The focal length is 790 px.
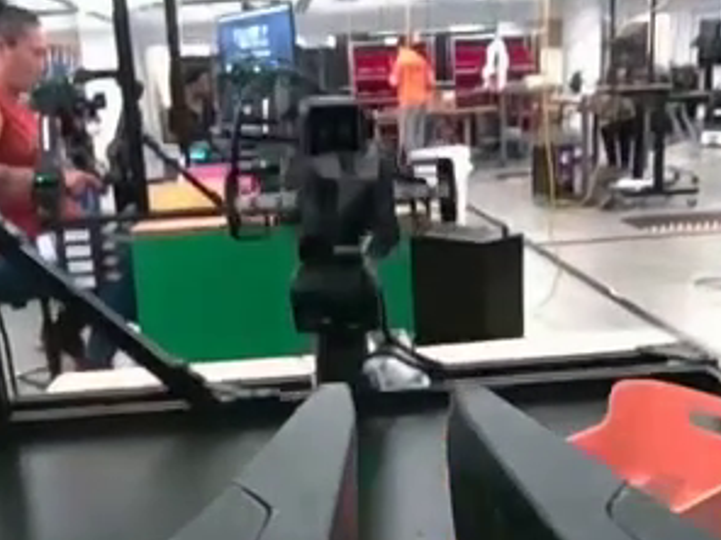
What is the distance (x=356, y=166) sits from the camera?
616mm

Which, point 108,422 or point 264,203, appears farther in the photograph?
point 108,422

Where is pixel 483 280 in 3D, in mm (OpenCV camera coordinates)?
(457, 44, 3023)

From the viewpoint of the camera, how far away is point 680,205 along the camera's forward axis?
5.464m

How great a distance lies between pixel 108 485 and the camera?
2.167ft

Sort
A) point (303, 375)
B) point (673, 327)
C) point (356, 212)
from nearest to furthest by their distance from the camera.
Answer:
point (356, 212) < point (303, 375) < point (673, 327)

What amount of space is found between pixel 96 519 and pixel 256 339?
4.803 feet

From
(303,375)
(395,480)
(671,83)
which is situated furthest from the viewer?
(671,83)

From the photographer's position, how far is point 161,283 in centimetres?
209.7

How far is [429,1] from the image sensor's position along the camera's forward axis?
5.162m

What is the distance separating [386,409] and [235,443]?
15.8 cm

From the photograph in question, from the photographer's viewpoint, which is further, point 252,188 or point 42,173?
point 42,173

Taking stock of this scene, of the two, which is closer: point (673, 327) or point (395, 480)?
point (395, 480)

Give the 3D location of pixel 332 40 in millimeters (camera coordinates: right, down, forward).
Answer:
(-186, -1437, 5034)

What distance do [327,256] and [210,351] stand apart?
1.415 m

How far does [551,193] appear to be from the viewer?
5.559 metres

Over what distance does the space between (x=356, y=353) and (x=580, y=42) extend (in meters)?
5.157

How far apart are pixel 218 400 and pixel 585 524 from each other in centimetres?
76.1

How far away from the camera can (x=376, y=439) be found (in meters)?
0.726

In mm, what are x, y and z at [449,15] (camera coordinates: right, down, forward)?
(562, -1634, 5218)

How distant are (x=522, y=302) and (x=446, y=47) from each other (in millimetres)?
2595

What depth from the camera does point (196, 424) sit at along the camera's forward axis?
0.787 m

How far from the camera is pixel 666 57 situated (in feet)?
18.171
